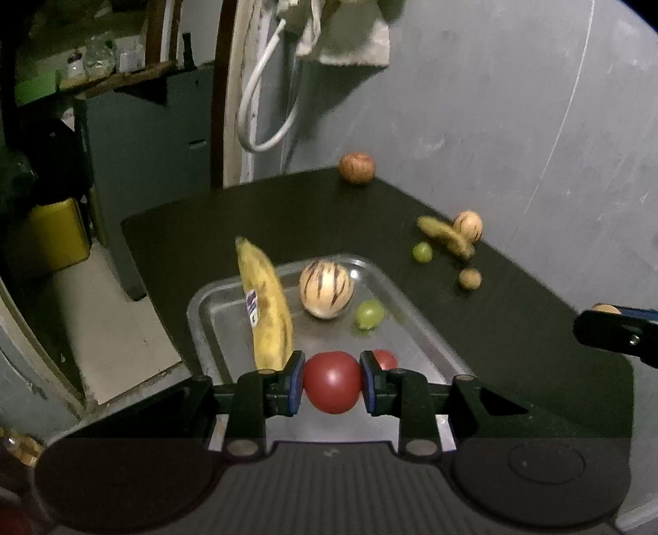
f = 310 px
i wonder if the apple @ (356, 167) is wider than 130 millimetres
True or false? False
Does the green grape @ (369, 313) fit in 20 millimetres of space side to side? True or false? False
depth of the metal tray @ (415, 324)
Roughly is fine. 291 millimetres
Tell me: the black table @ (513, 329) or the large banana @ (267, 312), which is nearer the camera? The large banana
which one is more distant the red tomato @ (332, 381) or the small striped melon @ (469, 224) The small striped melon
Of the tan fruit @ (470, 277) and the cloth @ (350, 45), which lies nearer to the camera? The tan fruit
